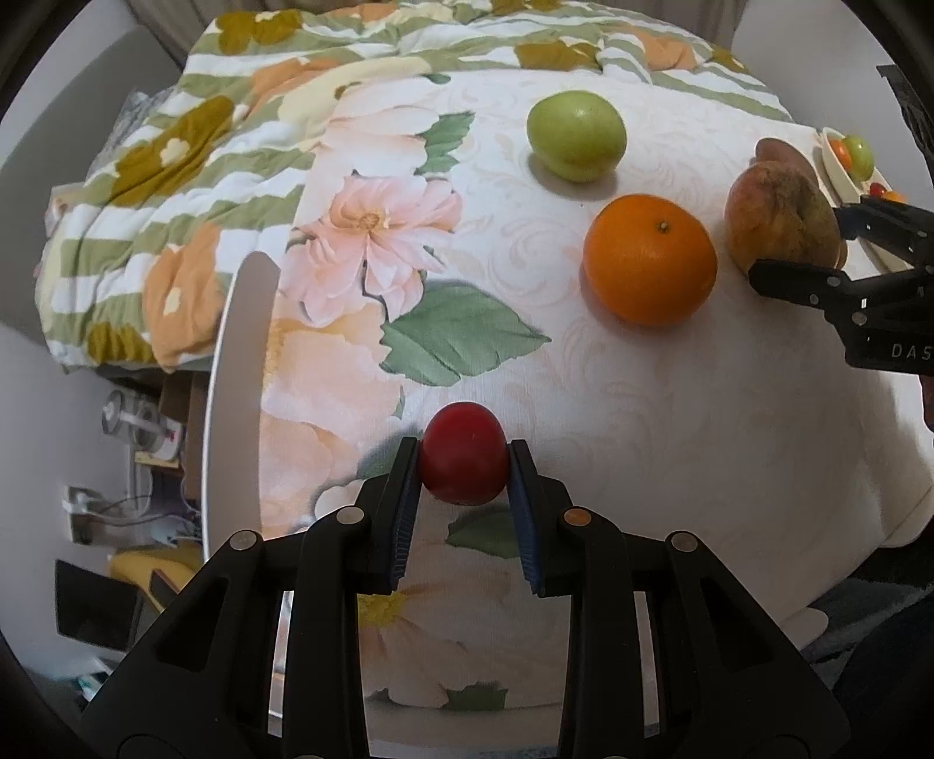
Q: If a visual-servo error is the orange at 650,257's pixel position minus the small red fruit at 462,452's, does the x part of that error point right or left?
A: Right.
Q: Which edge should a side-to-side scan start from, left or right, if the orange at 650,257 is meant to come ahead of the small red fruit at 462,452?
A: Right.
